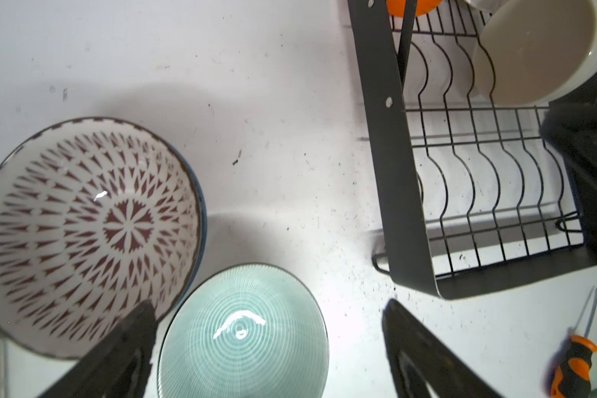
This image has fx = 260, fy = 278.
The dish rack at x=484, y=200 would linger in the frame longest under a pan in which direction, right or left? Right
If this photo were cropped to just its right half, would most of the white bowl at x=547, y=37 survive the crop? Yes
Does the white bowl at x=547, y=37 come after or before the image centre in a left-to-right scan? After
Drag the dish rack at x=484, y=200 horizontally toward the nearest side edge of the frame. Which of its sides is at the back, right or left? Left
